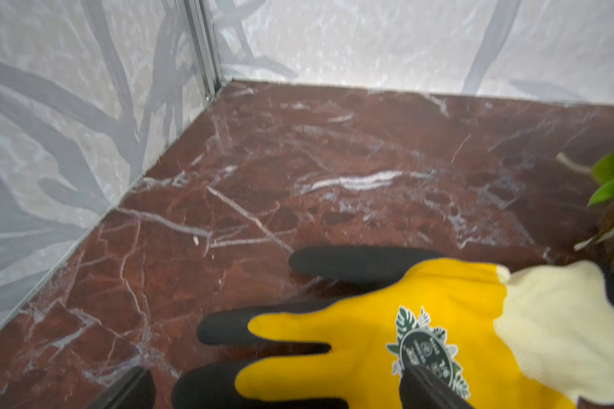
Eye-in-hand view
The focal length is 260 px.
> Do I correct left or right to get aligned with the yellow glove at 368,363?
Right.
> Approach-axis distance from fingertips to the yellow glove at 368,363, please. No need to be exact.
Around 1 inch.
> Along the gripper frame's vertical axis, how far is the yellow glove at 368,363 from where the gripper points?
The gripper should go 2.3 cm down.
